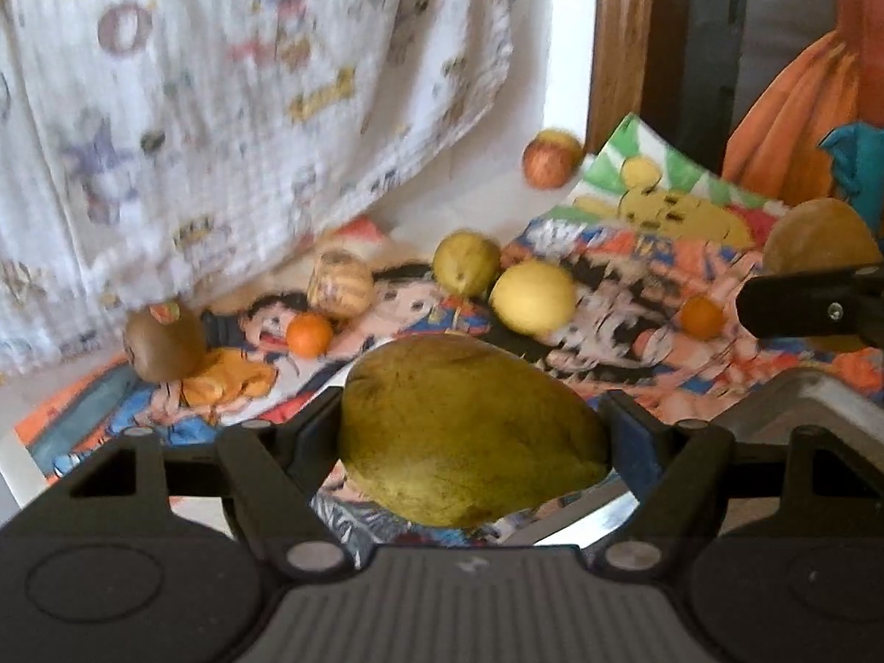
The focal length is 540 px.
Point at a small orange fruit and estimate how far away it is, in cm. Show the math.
Location: (309, 332)
Opposite edges: (286, 328), (331, 341)
Apparent size = sqrt((331 - 286)**2 + (341 - 328)**2) = 47 px
Actual size ~ 3.4 cm
Distance from the camera = focal length * actual size / apparent size = 540 * 3.4 / 47 = 39.1 cm
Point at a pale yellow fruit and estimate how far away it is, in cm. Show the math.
Location: (532, 299)
Opposite edges: (498, 316), (572, 279)
Apparent size = sqrt((572 - 498)**2 + (316 - 279)**2) = 83 px
Actual size ~ 6.2 cm
Distance from the camera = focal length * actual size / apparent size = 540 * 6.2 / 83 = 40.3 cm
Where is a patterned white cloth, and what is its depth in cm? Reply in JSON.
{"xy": [191, 8], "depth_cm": 28.1}
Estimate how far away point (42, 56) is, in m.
0.216
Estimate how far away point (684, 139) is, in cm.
88.3
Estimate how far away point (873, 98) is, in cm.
65.7
